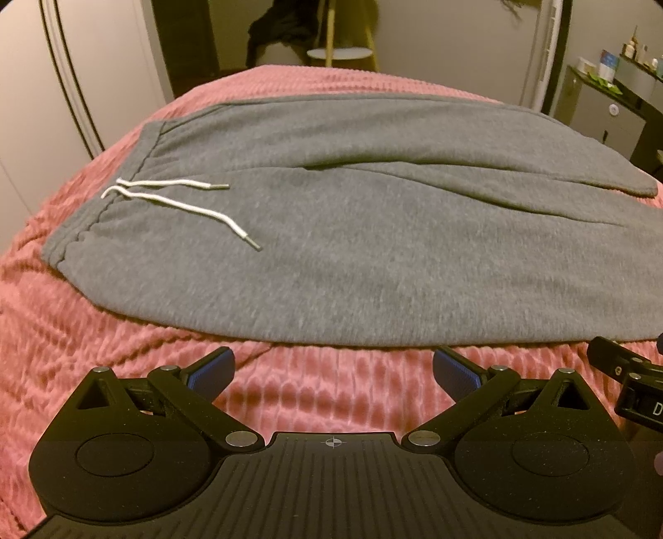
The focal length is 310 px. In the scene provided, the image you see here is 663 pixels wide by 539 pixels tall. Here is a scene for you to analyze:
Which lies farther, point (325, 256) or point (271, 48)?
point (271, 48)

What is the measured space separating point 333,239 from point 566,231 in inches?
12.16

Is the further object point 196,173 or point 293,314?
point 196,173

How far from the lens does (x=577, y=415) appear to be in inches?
2.12

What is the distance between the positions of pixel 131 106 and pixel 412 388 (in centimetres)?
148.9

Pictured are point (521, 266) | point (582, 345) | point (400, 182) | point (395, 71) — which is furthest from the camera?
point (395, 71)

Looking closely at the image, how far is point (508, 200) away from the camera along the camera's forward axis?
1.156 feet

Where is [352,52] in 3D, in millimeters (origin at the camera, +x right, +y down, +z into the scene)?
(121, -1289, 1466)

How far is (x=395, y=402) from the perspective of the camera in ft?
0.706

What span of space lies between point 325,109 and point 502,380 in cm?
49.3

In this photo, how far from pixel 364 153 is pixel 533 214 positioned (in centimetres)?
24.6

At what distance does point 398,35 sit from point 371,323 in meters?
1.963

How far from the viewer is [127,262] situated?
0.963 feet

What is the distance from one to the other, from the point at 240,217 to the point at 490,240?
0.287 meters

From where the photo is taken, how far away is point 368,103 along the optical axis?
1.581ft

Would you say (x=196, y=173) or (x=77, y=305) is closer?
(x=77, y=305)

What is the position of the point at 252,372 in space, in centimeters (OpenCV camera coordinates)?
(-6.3, 8.0, 23.5)

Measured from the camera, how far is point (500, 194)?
360 millimetres

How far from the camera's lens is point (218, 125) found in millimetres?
440

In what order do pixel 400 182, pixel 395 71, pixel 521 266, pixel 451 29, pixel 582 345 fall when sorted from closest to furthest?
pixel 582 345 < pixel 521 266 < pixel 400 182 < pixel 451 29 < pixel 395 71

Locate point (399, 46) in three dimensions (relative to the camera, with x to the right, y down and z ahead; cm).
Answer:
(42.3, -141.4, 151.3)

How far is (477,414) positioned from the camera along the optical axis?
6.8 centimetres

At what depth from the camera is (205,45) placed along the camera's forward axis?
1883 mm
